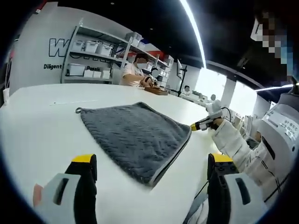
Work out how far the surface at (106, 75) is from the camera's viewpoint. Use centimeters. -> About 261.6 cm from the camera.
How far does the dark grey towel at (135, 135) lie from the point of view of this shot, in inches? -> Roughly 11.6 in.
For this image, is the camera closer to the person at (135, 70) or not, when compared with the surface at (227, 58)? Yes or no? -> yes
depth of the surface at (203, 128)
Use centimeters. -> About 41.3 cm.
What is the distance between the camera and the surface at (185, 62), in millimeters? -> Maybe 5278 mm.
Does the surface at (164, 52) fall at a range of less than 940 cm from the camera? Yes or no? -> yes
